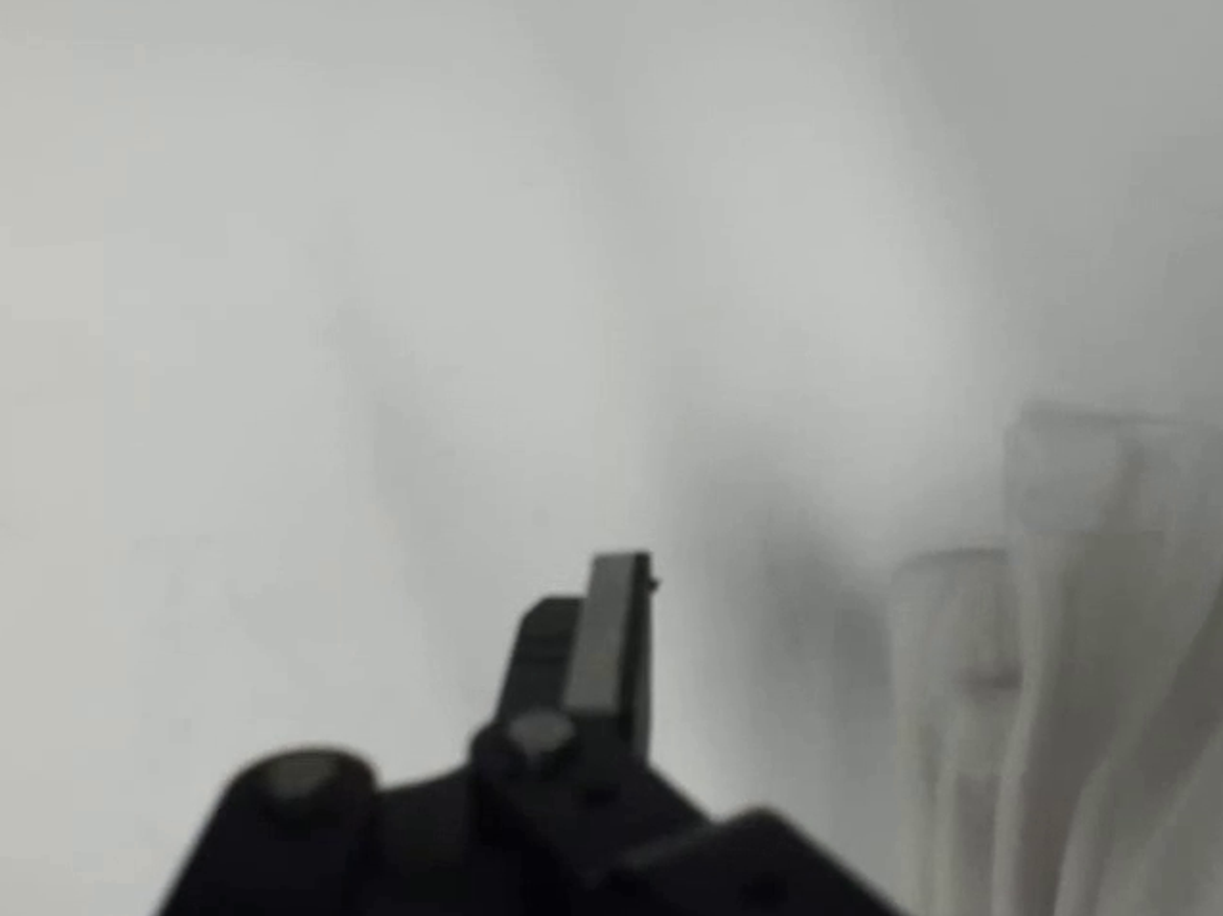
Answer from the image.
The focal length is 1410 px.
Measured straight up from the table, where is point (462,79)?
0.0 centimetres

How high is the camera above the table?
20.7 centimetres

